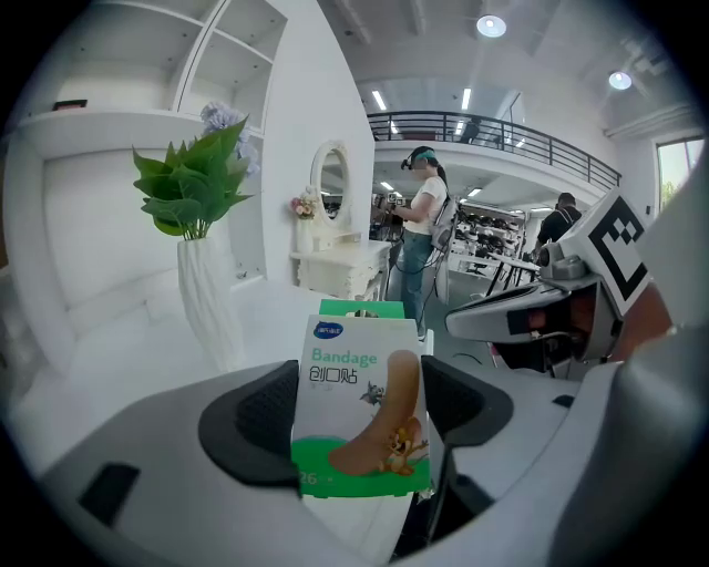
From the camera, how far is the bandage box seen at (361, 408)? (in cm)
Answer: It's 7.2 cm away.
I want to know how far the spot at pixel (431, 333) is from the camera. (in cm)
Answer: It's about 39.2 cm away.
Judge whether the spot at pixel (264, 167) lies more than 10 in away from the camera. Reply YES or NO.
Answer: YES
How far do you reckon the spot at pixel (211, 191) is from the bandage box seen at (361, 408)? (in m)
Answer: Somewhere around 0.232 m.
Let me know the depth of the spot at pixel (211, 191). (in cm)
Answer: Depth: 13.2 cm.
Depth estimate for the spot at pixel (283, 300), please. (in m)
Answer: Approximately 0.466 m.
